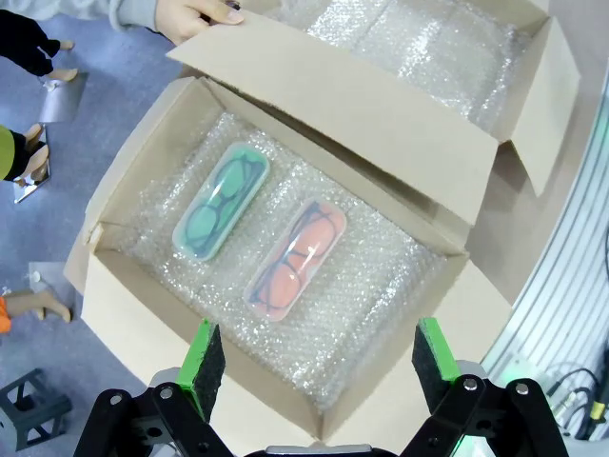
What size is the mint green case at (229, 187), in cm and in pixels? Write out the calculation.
Physical span ≈ 16.4 cm
Edges: (186, 254), (255, 149)
Span in the image = √((255 − 186)² + (254 − 149)²) = 126 px
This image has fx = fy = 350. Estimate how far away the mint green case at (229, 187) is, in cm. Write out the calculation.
Distance from the camera = focal length × physical span / span in the image = 350 × 16.4 / 126 = 45.6 cm
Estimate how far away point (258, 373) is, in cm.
39.1
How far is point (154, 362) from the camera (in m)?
0.374
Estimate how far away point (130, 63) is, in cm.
147.3
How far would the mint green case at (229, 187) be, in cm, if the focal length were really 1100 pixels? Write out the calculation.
Distance from the camera = focal length × physical span / span in the image = 1100 × 16.4 / 126 = 143.2 cm
